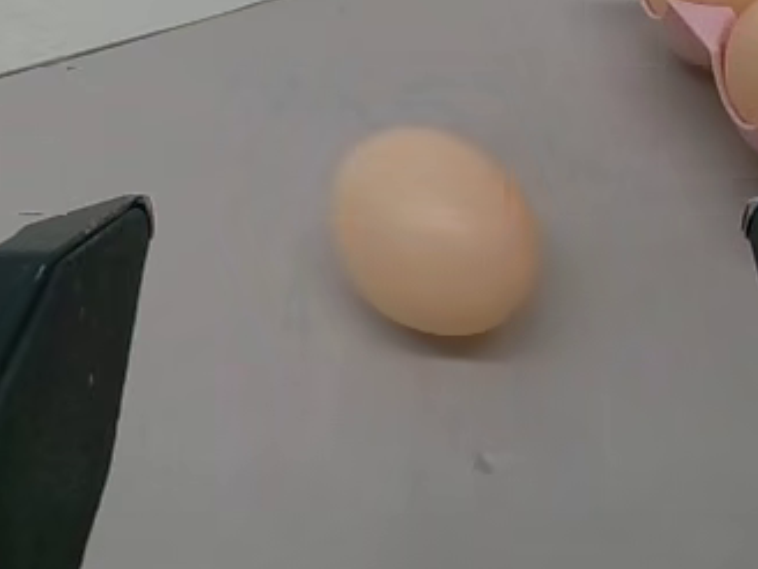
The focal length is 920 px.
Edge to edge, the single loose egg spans 4.2 cm.
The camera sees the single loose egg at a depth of 17.9 cm.
